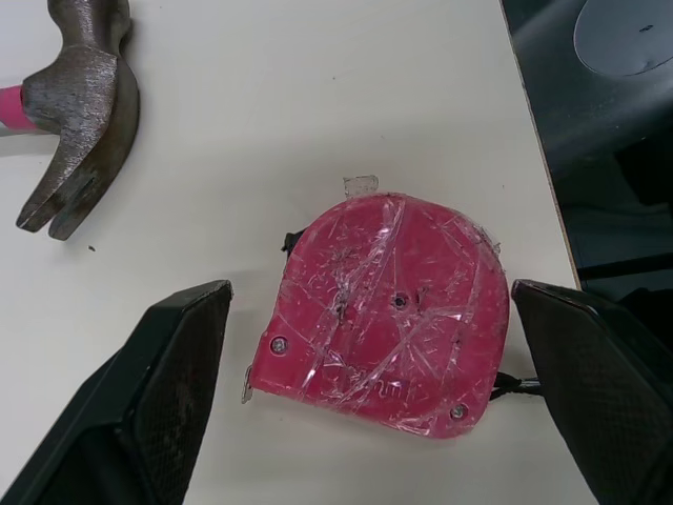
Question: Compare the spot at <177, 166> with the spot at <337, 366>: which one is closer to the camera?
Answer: spot at <337, 366>

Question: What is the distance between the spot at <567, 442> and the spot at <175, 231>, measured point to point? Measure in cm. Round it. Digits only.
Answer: 11

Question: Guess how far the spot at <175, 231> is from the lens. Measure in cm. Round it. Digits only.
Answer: 12

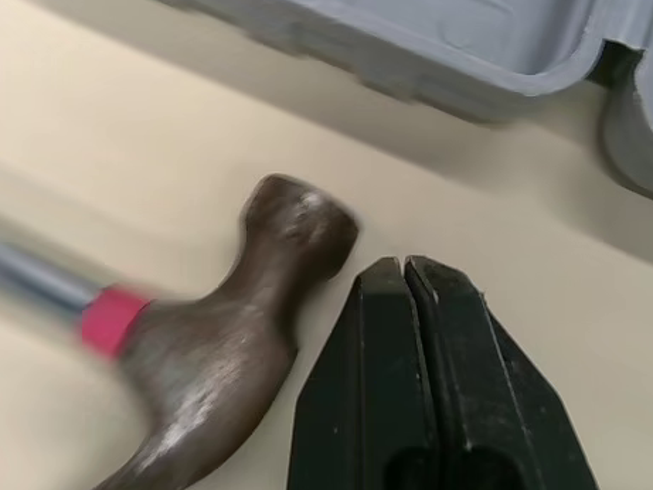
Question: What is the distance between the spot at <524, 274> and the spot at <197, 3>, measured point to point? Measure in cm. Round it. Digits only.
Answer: 8

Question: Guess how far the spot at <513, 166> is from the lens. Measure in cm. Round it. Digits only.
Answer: 11

